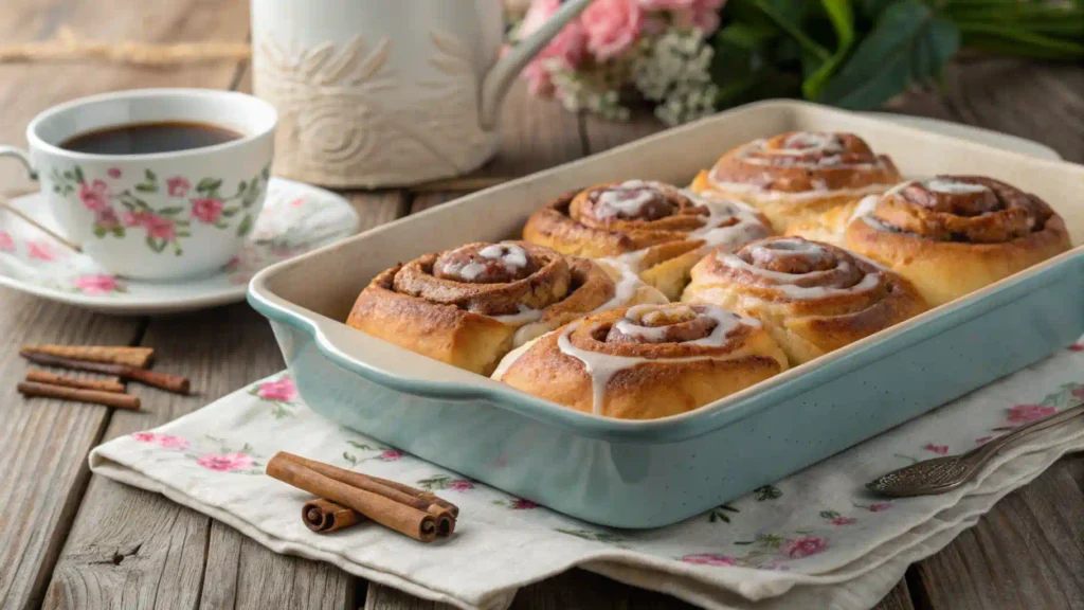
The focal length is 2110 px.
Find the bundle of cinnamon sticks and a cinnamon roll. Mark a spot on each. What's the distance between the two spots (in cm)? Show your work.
Bundle of cinnamon sticks: at (362, 499), depth ≈ 65.2 cm
Cinnamon roll: at (488, 300), depth ≈ 71.5 cm
Difference in the image plane ≈ 7.2 cm
Depth difference = 71.5 - 65.2 = 6.3 cm
Distance = √(difference in the image plane² + depth difference²) = √(7.2² + 6.3²) = 9.6 cm
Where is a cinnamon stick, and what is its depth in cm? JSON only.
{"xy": [379, 488], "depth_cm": 66.0}
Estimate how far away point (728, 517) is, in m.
0.654
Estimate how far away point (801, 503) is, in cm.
66.5
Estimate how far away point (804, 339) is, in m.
0.710
